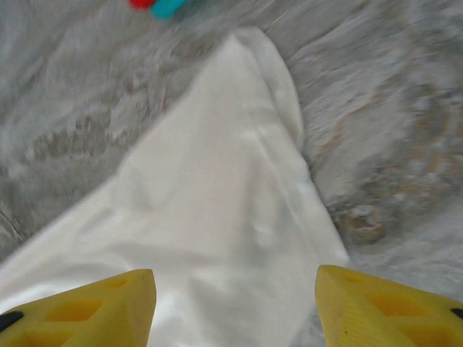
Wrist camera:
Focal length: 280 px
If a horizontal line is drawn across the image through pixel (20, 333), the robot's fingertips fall above it.
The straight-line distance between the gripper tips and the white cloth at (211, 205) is 125 mm.
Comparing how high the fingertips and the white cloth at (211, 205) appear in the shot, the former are lower.
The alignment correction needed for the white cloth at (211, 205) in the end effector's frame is 17 mm to the left and 43 mm down.
